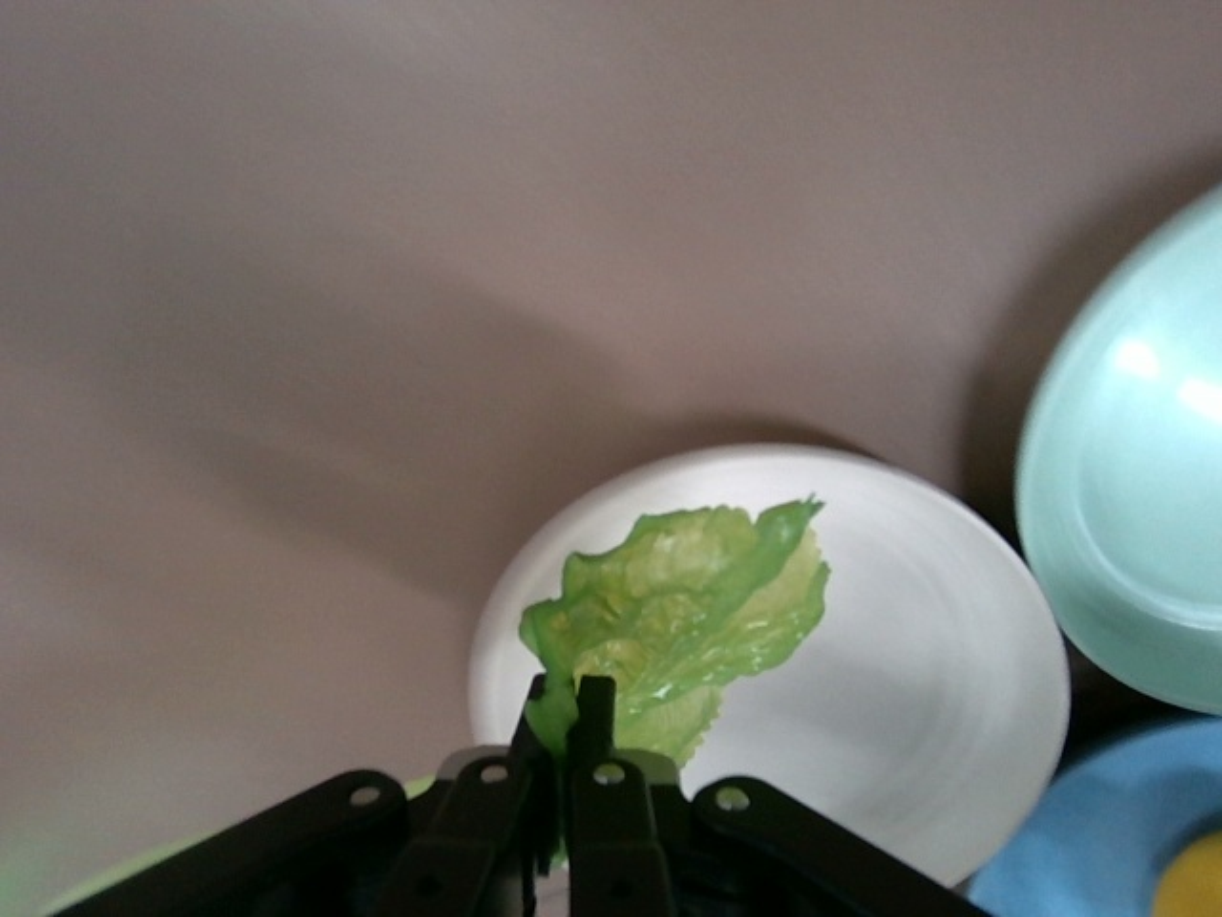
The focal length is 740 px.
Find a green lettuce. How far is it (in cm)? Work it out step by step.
Position in the image: (688, 612)
Endpoints: (534, 652), (815, 625)
Size in the image = √((815 − 534)² + (652 − 625)²) = 282 px
Physical size ≈ 6.7 cm
Distance from the camera = focal length × physical size ÷ size in the image = 740 × 6.7 ÷ 282 = 17.6 cm
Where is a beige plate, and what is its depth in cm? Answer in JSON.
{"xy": [917, 726], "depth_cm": 30.4}
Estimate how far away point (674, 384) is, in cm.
28.1
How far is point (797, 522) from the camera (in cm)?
17.5
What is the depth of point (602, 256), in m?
0.268
